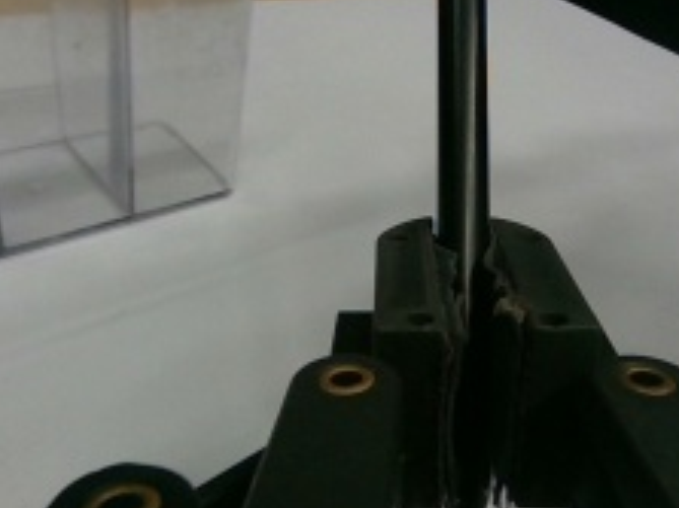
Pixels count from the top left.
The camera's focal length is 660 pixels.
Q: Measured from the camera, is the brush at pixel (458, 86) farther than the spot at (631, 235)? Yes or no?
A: no
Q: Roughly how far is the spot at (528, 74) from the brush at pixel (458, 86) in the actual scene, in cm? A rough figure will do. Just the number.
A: 36
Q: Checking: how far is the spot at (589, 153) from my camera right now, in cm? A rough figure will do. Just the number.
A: 34
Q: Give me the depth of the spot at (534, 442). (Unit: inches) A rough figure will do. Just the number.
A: 3
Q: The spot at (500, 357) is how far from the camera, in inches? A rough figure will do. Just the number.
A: 3
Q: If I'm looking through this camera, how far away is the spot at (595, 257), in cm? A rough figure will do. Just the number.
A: 27
